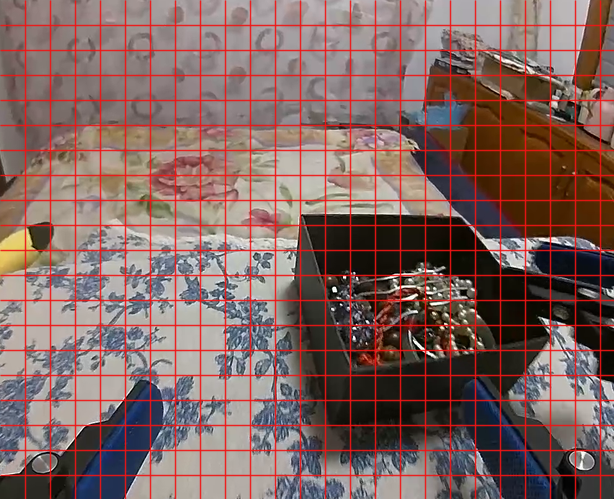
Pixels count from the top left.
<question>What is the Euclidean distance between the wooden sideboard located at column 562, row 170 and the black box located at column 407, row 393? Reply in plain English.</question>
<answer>It's about 149 centimeters.</answer>
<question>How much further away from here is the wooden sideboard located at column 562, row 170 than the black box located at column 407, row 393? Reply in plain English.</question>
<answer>It's 107 centimeters farther away.</answer>
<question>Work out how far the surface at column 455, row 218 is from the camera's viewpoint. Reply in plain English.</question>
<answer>Its depth is about 28 centimeters.</answer>
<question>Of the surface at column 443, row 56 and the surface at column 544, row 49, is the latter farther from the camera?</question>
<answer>No</answer>
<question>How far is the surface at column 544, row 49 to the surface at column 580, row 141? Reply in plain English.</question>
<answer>I'd say 86 centimeters.</answer>
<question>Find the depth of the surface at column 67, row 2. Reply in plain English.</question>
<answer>I'd say 130 centimeters.</answer>
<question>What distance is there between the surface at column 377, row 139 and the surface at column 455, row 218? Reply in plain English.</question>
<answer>It's about 115 centimeters.</answer>
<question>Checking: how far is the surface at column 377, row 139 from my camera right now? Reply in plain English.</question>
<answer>Somewhere near 136 centimeters.</answer>
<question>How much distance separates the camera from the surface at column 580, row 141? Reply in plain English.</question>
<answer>Around 116 centimeters.</answer>
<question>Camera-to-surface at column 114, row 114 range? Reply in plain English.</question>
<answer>174 centimeters from the camera.</answer>
